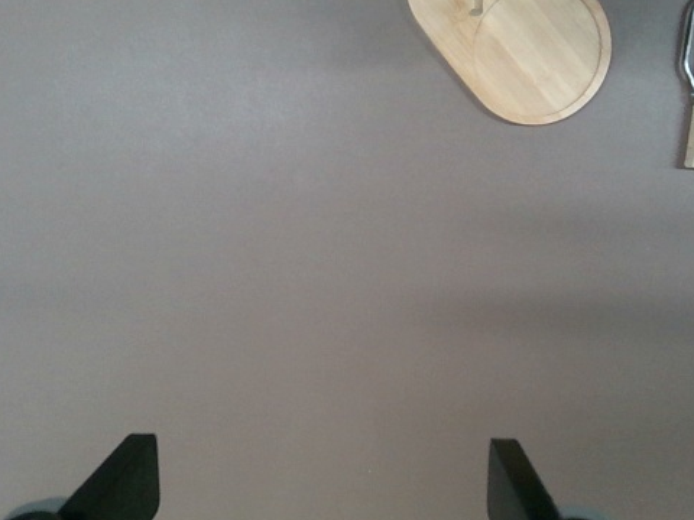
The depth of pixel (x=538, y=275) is 572 mm.
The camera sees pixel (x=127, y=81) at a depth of 567 mm.
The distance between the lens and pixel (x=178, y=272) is 602 mm.
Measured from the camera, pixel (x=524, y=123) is 539 mm away.
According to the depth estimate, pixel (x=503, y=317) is 583 mm from the camera.
